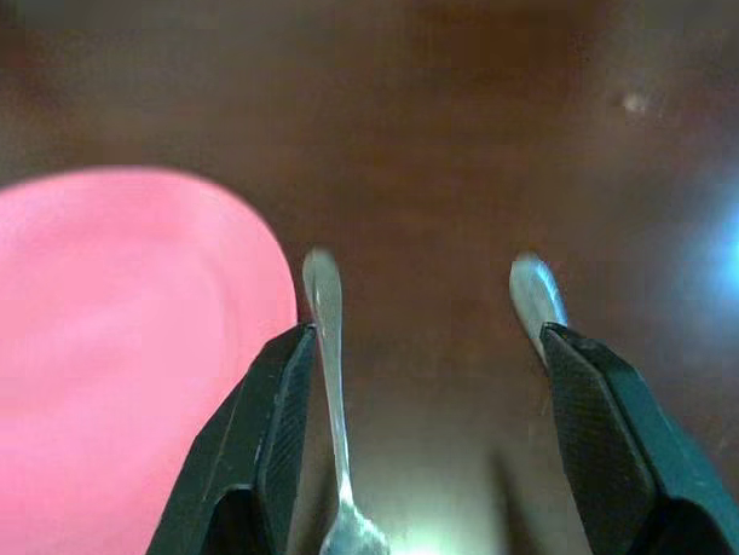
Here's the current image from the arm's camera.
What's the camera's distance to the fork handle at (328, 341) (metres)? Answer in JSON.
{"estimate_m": 0.192}
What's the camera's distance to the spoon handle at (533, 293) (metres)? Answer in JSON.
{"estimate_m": 0.207}
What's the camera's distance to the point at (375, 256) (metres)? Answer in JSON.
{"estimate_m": 0.219}
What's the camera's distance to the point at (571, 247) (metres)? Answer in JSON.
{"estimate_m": 0.222}
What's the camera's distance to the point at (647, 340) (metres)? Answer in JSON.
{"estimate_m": 0.191}
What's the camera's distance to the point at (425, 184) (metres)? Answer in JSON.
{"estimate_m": 0.251}
